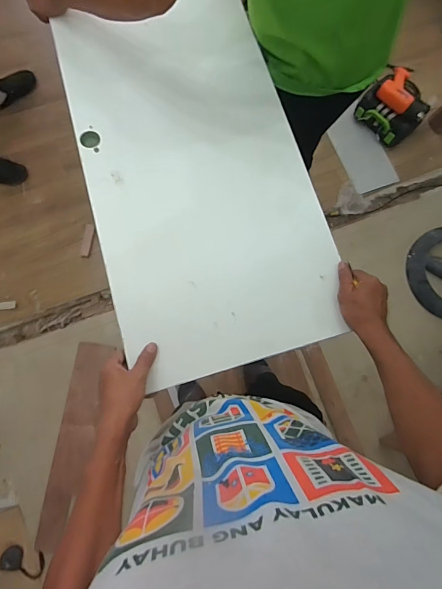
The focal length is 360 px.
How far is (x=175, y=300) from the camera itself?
575mm

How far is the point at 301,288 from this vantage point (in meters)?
0.611

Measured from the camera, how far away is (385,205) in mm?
1664

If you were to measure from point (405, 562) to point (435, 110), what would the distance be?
6.301ft

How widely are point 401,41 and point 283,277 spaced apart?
6.457 ft

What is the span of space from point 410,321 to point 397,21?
1174mm

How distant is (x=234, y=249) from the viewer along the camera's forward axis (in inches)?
24.21

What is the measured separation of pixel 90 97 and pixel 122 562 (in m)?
0.685

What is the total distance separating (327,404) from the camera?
55.19 inches

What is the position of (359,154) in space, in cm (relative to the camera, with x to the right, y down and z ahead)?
(67.6, -68.6, 174.4)

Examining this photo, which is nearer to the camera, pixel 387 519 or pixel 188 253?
pixel 387 519

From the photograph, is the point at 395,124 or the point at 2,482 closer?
the point at 2,482

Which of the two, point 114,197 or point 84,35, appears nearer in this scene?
point 114,197

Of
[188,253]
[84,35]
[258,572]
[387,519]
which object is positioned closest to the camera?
[258,572]

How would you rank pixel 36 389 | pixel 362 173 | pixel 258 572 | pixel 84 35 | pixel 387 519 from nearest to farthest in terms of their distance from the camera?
pixel 258 572
pixel 387 519
pixel 84 35
pixel 36 389
pixel 362 173

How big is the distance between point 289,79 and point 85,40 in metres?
0.407

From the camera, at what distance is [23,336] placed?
1511 mm

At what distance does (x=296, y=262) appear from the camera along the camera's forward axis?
24.49 inches

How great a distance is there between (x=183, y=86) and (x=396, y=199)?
1330 mm

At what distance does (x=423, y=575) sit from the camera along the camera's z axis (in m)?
0.210

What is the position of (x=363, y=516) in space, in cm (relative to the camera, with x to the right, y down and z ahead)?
(9.9, 15.5, 25.2)

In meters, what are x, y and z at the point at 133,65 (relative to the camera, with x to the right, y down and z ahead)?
(-0.165, -0.434, 0.668)

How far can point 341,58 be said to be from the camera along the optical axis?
0.672 m
